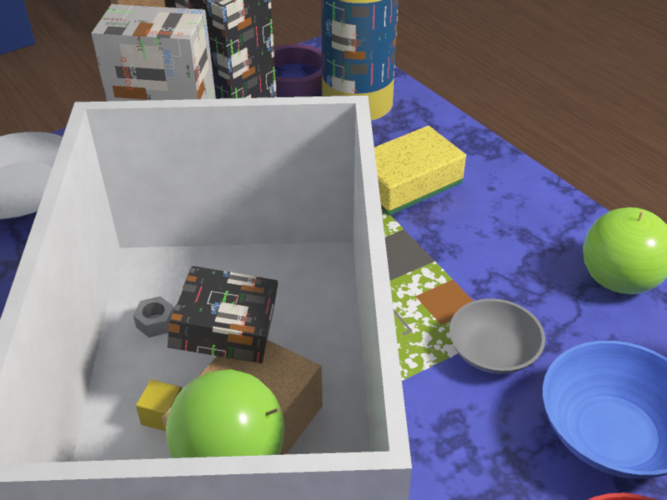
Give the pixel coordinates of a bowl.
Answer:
(497, 336)

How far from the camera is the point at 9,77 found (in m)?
2.232

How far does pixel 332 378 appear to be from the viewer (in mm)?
723

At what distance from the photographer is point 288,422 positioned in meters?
0.644

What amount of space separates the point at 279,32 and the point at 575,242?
1.723 meters

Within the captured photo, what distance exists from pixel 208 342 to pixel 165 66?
12.84 inches

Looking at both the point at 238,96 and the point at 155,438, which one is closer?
the point at 155,438

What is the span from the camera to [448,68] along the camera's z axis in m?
2.258

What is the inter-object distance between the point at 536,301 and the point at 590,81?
157.9 centimetres

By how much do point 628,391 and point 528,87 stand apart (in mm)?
1605

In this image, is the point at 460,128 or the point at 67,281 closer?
the point at 67,281

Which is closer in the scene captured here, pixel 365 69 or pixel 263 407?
pixel 263 407

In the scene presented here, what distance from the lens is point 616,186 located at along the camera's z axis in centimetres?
188.9

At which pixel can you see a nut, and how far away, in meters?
[152, 310], 0.773 meters

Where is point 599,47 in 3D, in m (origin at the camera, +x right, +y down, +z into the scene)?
(0.747, -0.567, 2.336)

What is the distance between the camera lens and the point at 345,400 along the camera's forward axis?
706 mm

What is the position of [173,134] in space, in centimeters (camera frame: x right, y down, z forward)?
(-14.5, -10.4, 75.2)

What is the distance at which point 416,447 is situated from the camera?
67.6 cm

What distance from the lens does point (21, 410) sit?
552mm
